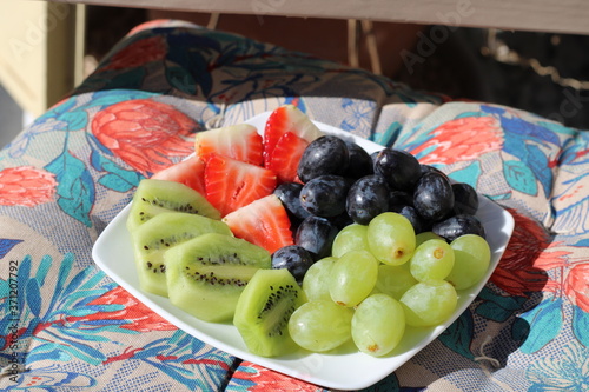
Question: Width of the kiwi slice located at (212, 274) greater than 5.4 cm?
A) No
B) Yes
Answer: A

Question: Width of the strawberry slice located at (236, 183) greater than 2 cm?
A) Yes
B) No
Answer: A

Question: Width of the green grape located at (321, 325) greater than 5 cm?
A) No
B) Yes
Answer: A

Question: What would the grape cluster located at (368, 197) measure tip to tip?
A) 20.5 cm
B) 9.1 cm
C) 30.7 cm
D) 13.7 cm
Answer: B

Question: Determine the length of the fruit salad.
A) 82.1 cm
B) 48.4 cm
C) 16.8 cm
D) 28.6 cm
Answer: C

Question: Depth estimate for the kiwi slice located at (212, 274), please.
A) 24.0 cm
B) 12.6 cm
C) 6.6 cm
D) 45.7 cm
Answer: D

